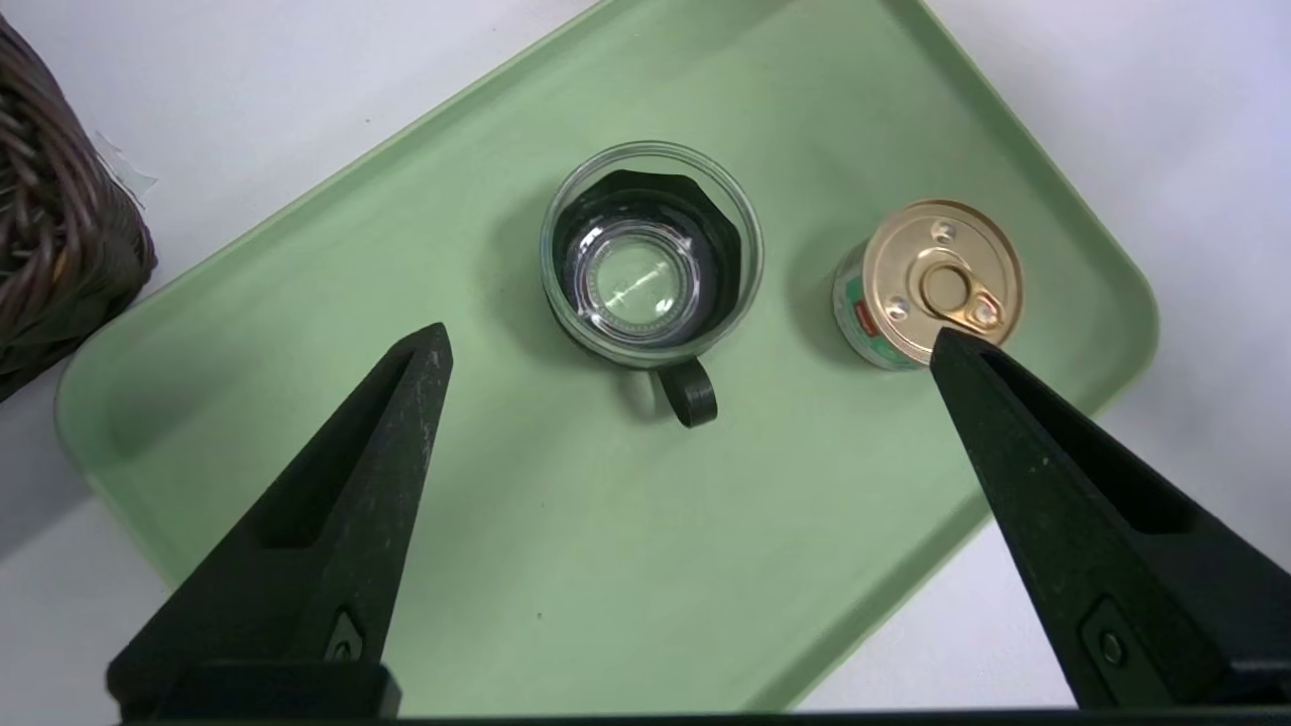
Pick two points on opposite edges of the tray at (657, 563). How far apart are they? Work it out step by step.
Physical size ≈ 27.3 cm
Opposite edges: (419, 121), (833, 663)
Size in the image = √((833 - 419)² + (663 - 121)²) = 682 px
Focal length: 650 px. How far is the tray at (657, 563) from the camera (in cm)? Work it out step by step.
Distance = focal length × physical size / size in the image = 650 × 27.3 / 682 = 26.0 cm
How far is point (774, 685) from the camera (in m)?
0.26
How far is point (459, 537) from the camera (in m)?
0.25
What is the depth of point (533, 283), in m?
0.26
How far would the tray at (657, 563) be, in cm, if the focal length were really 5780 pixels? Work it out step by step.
Distance = focal length × physical size / size in the image = 5780 × 27.3 / 682 = 231.4 cm
